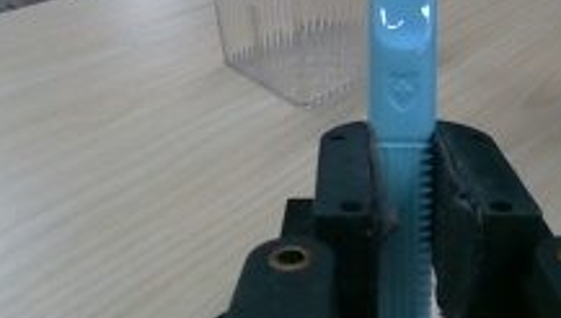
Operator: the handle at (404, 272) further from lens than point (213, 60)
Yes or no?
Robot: no
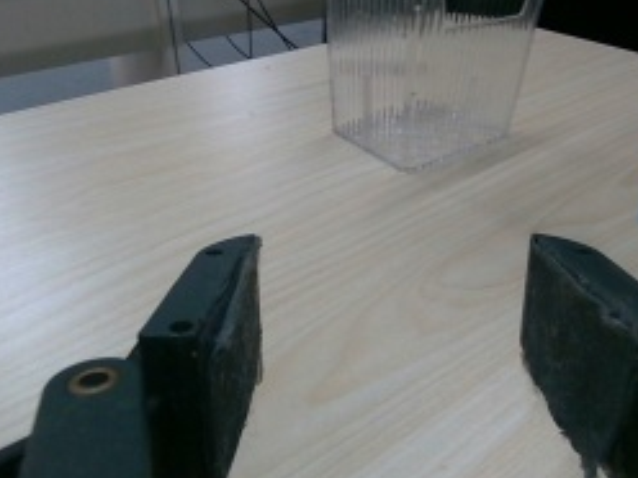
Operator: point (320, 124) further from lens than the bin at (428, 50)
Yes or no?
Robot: yes
